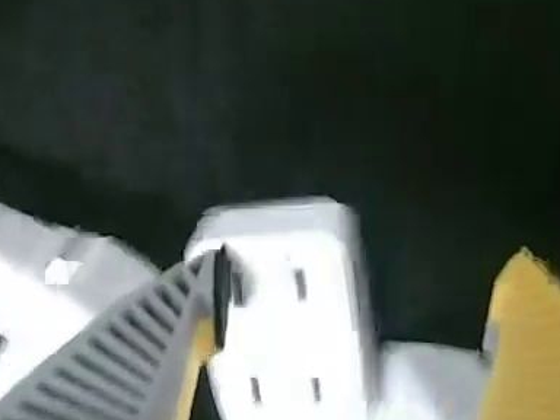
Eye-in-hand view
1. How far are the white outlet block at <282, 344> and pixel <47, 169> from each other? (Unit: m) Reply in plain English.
As the crow flies, the white outlet block at <282, 344> to pixel <47, 169> is 0.054 meters.
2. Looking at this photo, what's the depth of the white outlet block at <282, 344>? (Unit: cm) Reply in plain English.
The estimated depth of the white outlet block at <282, 344> from the camera is 12.0 centimeters.
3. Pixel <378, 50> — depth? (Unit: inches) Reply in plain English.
The z-distance from the camera to pixel <378, 50> is 4.5 inches.
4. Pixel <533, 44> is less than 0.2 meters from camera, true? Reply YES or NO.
YES
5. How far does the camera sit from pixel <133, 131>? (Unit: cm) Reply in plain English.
Pixel <133, 131> appears at a camera distance of 11.9 centimeters.
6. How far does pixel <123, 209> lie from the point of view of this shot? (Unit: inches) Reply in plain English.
From where the picture was taken, pixel <123, 209> is about 4.9 inches away.
